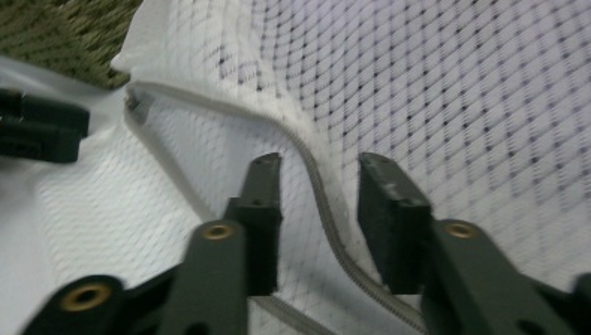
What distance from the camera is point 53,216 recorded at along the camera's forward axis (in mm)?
195

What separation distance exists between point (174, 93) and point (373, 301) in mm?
162

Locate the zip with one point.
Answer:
[322, 208]

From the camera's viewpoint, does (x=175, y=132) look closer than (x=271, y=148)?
No

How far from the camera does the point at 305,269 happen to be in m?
0.13

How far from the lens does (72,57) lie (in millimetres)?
274

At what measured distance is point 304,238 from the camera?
13.4 centimetres

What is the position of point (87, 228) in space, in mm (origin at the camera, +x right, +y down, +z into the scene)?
(-116, 34, 183)

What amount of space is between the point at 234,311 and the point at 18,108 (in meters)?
0.25

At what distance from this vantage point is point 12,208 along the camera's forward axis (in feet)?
0.69

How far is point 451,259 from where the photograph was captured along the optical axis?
0.06 m

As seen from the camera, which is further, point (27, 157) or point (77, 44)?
point (77, 44)

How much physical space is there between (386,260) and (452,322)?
1.9 cm

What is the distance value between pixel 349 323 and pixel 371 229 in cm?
3.8

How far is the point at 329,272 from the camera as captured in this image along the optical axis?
117 millimetres

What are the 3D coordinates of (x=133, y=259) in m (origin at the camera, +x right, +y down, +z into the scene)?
(-0.081, 0.046, 0.163)

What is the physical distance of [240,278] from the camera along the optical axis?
0.06 metres

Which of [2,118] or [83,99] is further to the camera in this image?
[83,99]
